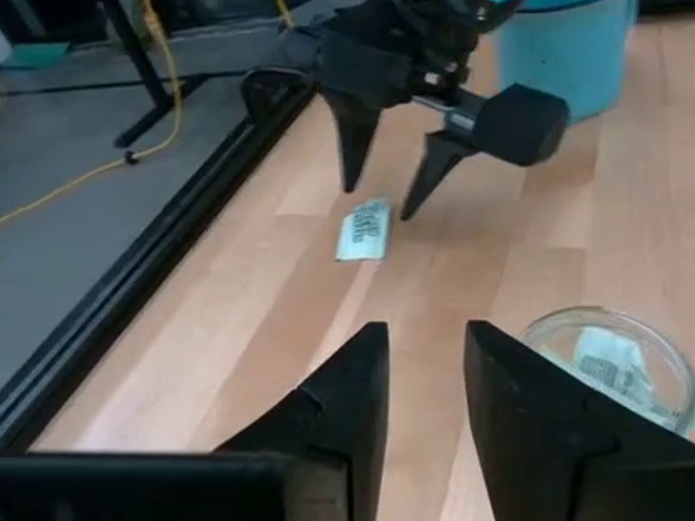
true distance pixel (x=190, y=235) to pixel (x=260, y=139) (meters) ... 0.132
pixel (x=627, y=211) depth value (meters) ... 0.341
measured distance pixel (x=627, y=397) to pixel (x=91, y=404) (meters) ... 0.294
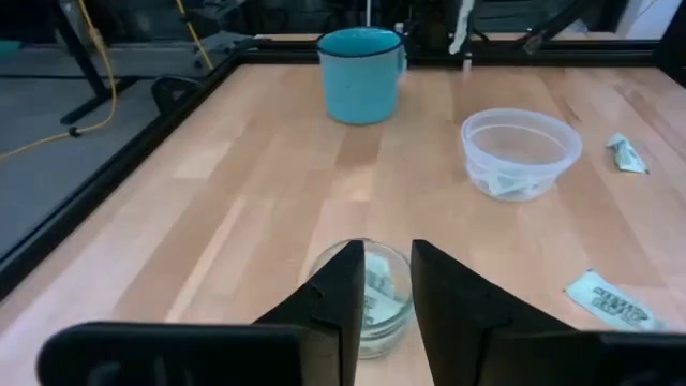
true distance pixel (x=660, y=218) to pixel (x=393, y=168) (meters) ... 0.253
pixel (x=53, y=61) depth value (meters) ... 3.131
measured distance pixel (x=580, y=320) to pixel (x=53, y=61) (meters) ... 4.255
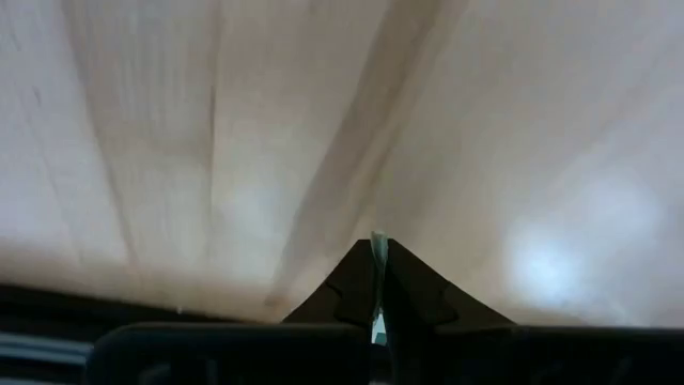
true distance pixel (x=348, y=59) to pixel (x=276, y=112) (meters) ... 0.023
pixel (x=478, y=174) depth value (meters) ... 0.099
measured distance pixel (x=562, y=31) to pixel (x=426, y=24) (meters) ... 0.029
